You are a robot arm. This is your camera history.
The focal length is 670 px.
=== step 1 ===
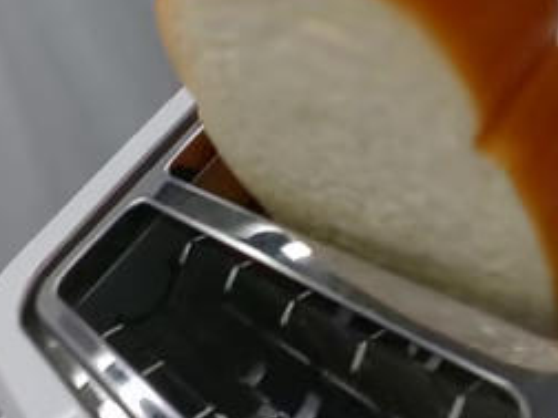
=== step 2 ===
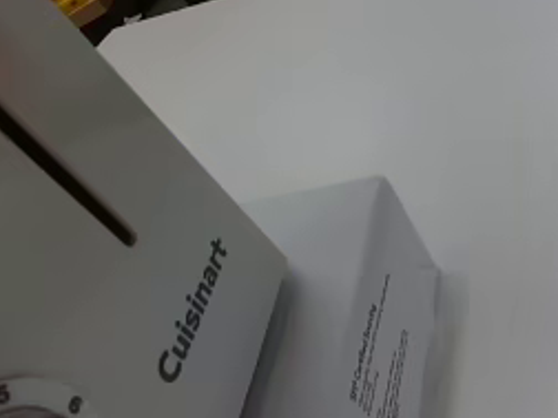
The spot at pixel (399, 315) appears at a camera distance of 8.9 inches.
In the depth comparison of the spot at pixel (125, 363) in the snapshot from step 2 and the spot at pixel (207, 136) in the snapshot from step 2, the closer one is the spot at pixel (125, 363) in the snapshot from step 2.
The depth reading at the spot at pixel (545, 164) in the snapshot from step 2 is 11.3 inches.
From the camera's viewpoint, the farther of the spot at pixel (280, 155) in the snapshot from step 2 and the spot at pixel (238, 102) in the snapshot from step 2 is the spot at pixel (238, 102) in the snapshot from step 2.
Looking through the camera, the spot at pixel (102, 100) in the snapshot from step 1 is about 45.5 inches away.
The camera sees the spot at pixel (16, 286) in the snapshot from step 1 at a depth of 8.0 inches.
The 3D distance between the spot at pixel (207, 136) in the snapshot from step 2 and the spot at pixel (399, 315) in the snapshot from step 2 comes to 10.5 inches.
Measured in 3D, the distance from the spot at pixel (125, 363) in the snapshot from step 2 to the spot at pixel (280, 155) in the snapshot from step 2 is 10.0 inches.
